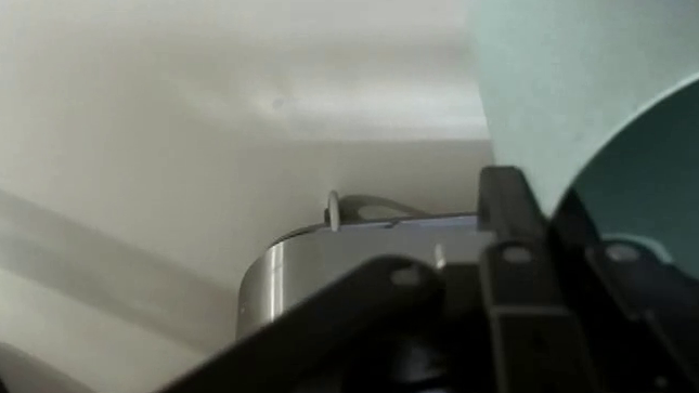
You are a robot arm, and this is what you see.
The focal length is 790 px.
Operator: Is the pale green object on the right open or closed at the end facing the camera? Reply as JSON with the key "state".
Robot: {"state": "open"}
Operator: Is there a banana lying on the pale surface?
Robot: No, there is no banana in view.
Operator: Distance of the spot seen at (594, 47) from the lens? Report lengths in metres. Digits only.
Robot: 0.175
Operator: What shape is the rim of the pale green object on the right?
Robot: Curved, like part of a circle
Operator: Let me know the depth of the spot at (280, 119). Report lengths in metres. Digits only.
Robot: 0.435
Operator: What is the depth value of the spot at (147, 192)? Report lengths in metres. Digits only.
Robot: 0.455
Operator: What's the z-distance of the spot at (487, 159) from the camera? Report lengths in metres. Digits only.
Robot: 0.464
